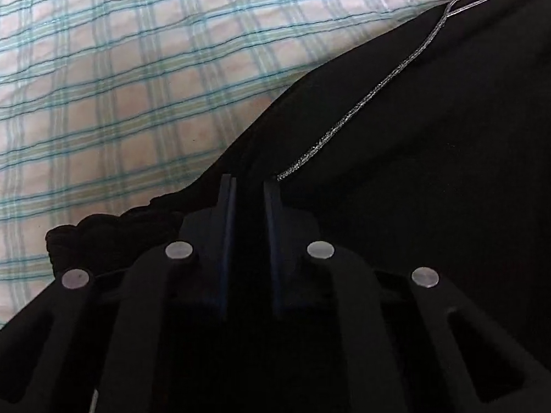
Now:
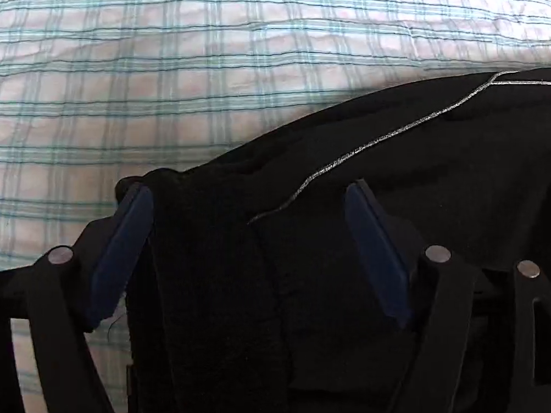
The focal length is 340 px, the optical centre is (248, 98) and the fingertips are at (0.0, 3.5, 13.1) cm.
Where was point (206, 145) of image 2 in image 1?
[157, 166]
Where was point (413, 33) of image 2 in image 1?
out of view
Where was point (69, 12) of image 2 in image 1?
[3, 56]
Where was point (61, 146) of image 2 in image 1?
[10, 200]
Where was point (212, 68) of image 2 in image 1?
[152, 78]
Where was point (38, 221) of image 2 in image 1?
[3, 283]
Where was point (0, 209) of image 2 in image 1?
out of view
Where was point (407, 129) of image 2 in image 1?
[379, 89]
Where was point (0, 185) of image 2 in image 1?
out of view
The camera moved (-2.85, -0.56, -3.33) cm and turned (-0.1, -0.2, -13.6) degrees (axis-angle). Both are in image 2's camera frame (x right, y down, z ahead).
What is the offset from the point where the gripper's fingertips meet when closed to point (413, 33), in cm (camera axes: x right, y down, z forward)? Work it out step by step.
In image 1: out of view, so can't triangulate
Estimated depth ≈ 27.3 cm
Right of the camera ≈ 14.6 cm
Down from the camera ≈ -5.7 cm
Offset = (right, down, depth) − fingertips = (14.6, -5.7, 27.3) − (0.0, 3.5, 13.1) = (14.6, -9.2, 14.2) cm
Between the fingers? no
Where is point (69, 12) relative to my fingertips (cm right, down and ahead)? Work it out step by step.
In image 1: (3, 56)
Lens distortion: too large to triangulate
Estimated depth ≈ 24.0 cm
Right of the camera ≈ -14.4 cm
Down from the camera ≈ -6.8 cm
Offset = (right, down, depth) − fingertips = (-14.4, -6.8, 24.0) − (0.0, 3.5, 13.1) = (-14.4, -10.3, 10.9) cm
Between the fingers? no
